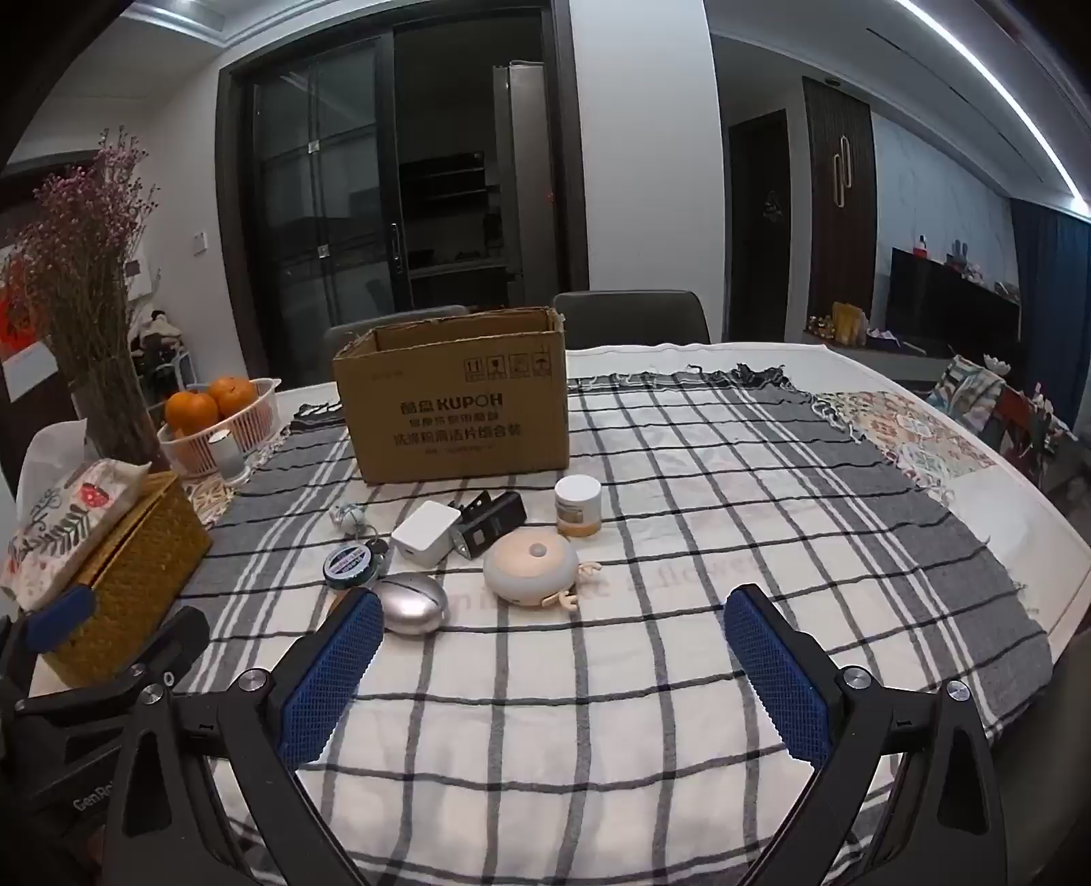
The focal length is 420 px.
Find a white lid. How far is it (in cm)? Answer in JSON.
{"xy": [577, 487], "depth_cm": 35.7}
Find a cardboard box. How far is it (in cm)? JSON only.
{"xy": [444, 398], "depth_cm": 39.7}
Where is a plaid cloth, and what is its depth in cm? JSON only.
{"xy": [596, 745], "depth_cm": 20.2}
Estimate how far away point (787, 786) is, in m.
0.16
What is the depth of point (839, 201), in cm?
188.4
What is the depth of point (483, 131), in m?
2.65
